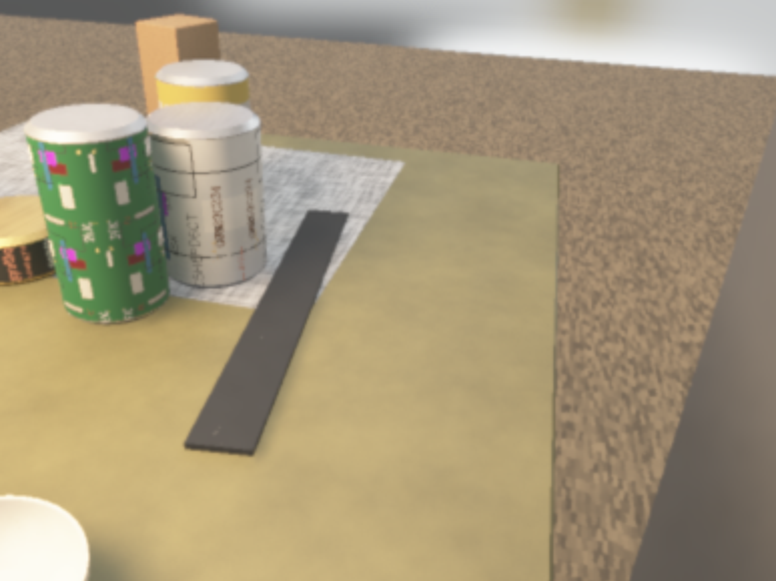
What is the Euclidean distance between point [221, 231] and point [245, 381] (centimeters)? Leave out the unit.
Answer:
12.1
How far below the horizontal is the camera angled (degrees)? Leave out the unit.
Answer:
29
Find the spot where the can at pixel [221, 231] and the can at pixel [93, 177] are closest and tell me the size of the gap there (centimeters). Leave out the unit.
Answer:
0.6
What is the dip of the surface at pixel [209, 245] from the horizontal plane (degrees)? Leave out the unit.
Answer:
90
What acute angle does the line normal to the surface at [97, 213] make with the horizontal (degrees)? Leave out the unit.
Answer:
0
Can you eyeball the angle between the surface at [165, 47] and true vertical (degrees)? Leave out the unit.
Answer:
0
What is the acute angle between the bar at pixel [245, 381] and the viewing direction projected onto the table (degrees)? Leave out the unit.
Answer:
5
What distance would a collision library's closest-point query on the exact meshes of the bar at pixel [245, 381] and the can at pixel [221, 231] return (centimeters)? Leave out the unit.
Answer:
0.8
